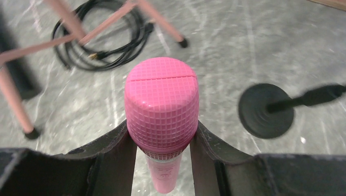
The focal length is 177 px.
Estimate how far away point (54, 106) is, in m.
0.325
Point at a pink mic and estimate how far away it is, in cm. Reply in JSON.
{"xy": [161, 102], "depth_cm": 8.1}
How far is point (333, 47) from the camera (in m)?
0.390
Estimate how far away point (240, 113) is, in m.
0.337
